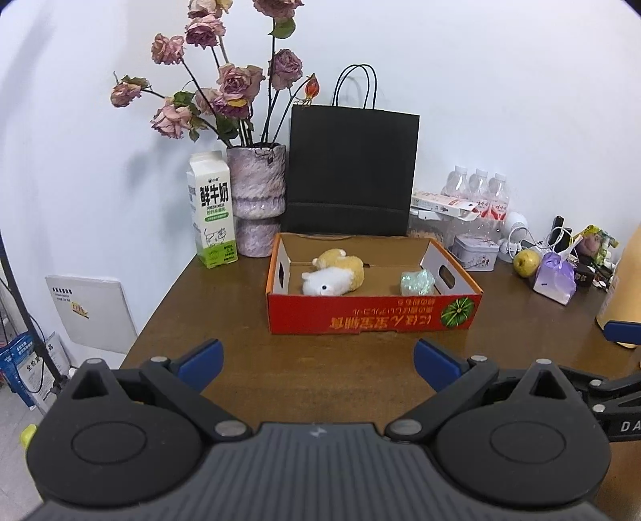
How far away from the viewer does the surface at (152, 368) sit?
Approx. 0.084 metres.
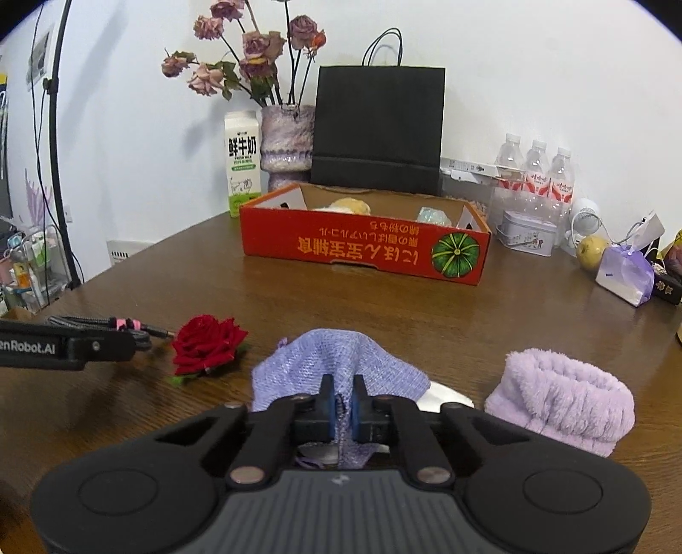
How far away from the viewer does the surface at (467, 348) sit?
Approx. 0.264 metres.
